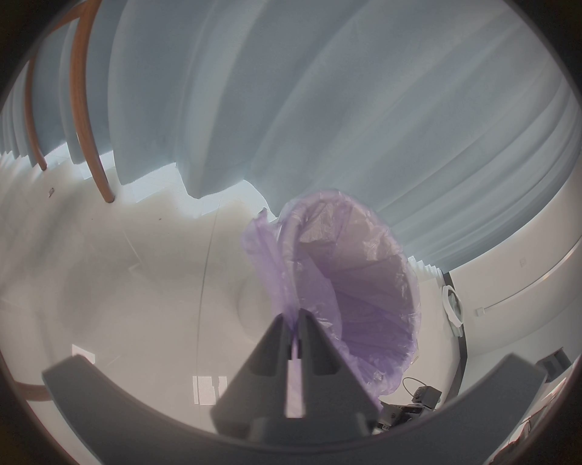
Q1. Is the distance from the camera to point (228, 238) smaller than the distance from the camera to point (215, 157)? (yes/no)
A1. no

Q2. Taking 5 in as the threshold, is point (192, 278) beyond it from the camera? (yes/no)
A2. yes

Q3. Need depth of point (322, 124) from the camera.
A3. 10.6 in

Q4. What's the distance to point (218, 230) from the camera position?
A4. 14.6 in

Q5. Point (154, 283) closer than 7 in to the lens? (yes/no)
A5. no

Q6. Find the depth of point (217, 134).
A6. 9.2 in

